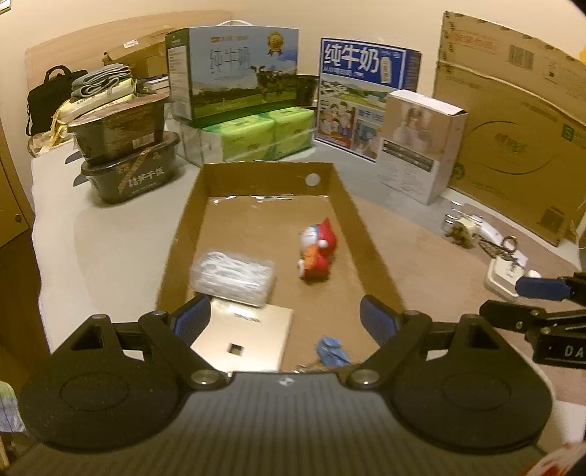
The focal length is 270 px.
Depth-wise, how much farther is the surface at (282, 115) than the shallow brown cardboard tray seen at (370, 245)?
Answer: 26.2 centimeters
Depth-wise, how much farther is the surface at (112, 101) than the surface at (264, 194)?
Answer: 35.9 centimeters
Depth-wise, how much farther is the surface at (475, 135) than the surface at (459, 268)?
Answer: 9.8 centimeters
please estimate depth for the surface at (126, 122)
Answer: 38.1 centimeters
